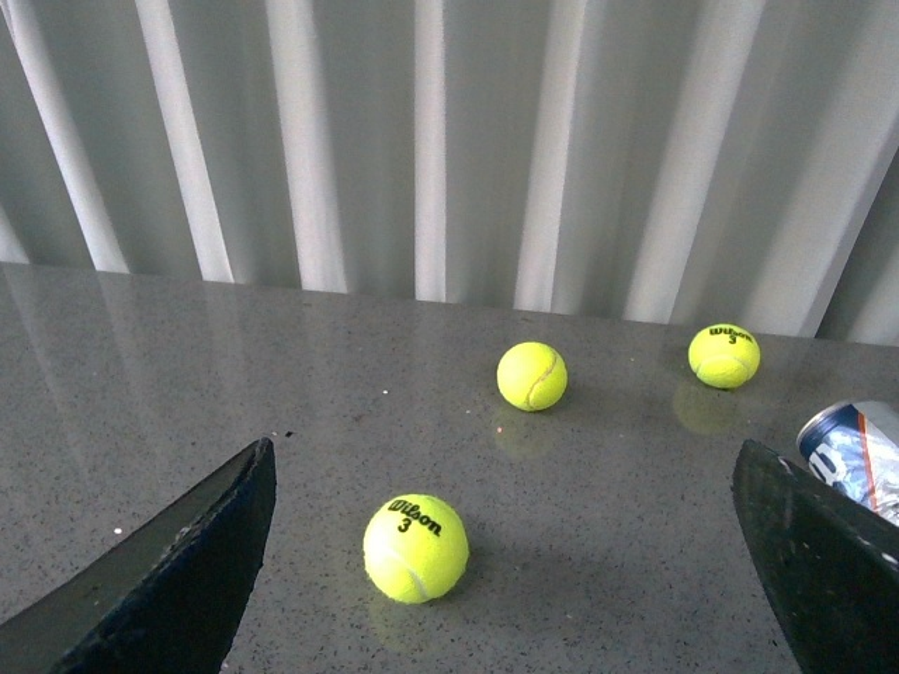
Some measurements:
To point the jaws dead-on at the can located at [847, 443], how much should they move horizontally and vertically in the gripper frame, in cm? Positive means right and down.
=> (25.7, 17.1)
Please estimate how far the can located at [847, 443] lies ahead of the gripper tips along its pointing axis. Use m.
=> 0.210
